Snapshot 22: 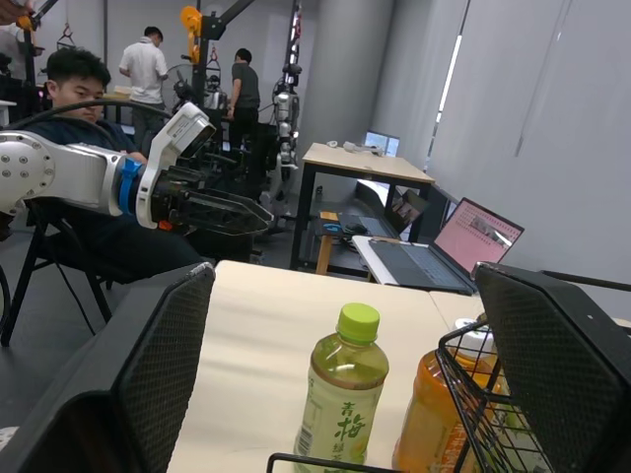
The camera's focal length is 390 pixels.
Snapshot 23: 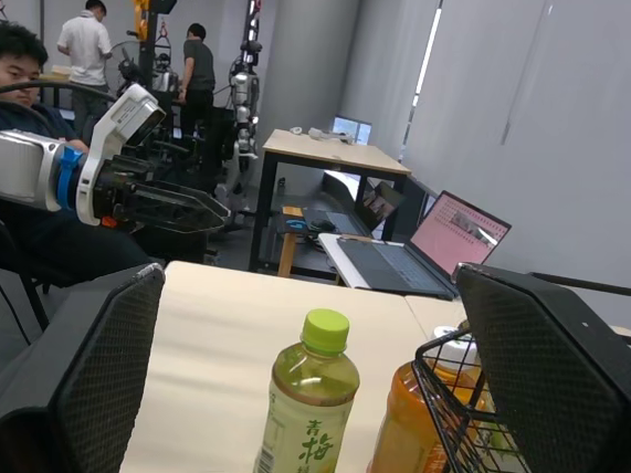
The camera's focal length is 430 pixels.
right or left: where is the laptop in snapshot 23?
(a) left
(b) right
(b) right
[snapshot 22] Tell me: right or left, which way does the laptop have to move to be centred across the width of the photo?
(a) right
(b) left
(b) left
